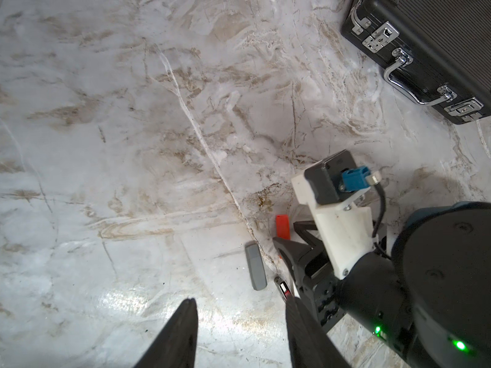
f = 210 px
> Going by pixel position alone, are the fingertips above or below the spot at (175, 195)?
below
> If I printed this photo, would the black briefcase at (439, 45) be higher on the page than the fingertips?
yes
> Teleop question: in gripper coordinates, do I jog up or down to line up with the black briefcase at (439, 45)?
up
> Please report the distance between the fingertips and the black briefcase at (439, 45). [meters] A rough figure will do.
0.43 meters
